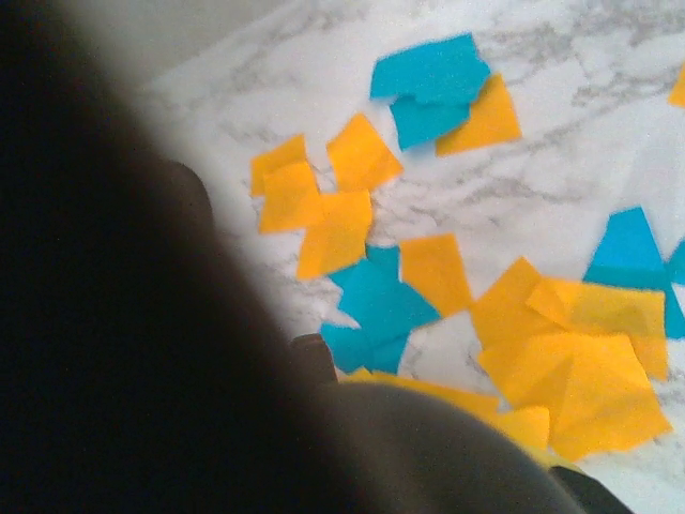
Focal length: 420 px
The distance between the lens and point (283, 343) is 31.4 centimeters.
The distance between the lens and point (416, 157) is 29.1 centimeters.
The distance between the lens and point (541, 29) is 26.4 centimeters.
The distance between the lens and point (218, 274) is 36.9 centimeters.
The distance between the lens and point (352, 126) is 32.8 centimeters.
The distance between the lens and point (282, 281) is 32.9 centimeters.
The range from the camera to point (572, 332) is 21.5 centimeters.
The 3D distance between point (352, 126) and point (282, 281) comes to 13.2 centimeters.
